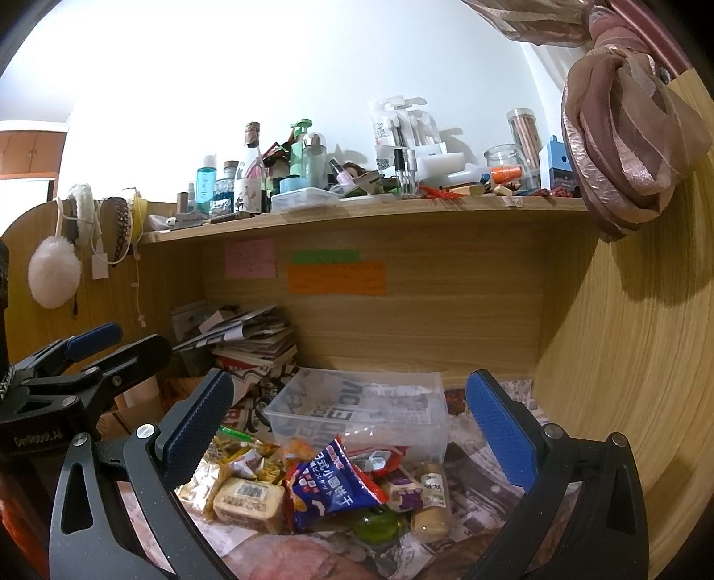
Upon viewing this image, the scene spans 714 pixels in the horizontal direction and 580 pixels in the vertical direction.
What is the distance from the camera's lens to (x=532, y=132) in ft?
1.050

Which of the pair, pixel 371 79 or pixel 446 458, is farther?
pixel 371 79

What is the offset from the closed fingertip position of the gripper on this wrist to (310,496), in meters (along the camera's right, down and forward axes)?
(-0.039, 0.156, 0.081)

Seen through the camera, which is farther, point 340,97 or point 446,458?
point 340,97

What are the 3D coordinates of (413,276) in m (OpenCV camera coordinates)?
(0.118, -0.035, 0.500)

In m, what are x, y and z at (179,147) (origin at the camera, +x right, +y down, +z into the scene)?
(-0.516, -0.447, 0.625)

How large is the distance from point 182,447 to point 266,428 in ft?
1.338

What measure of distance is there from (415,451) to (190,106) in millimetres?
1021

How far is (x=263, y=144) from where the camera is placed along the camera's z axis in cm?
54.9

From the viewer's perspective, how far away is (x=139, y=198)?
0.408m

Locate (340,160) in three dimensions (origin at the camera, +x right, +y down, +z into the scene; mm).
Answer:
(-19, -273, 512)

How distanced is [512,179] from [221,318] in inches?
23.04

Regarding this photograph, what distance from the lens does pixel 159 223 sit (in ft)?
1.395

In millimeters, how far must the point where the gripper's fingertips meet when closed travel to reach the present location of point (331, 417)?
368

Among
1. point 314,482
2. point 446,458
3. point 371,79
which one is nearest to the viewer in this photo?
point 314,482

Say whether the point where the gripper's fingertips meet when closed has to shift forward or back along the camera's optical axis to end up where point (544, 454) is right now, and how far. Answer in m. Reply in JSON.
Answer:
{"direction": "back", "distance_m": 0.076}

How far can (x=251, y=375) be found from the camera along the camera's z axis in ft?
1.568

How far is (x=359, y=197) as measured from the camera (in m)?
0.295

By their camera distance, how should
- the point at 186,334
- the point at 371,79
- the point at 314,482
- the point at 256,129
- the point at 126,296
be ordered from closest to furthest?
the point at 314,482, the point at 256,129, the point at 126,296, the point at 371,79, the point at 186,334

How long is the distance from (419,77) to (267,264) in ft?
1.736

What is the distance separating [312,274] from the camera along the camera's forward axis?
558mm

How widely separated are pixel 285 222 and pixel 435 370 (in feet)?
1.304

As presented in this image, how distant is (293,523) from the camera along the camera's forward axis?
8.29 inches

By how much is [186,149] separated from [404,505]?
91.9cm

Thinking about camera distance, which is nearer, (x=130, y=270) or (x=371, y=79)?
(x=130, y=270)

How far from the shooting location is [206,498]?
208mm

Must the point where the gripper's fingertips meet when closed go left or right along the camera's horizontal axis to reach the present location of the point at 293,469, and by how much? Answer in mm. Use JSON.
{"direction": "left", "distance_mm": 65}
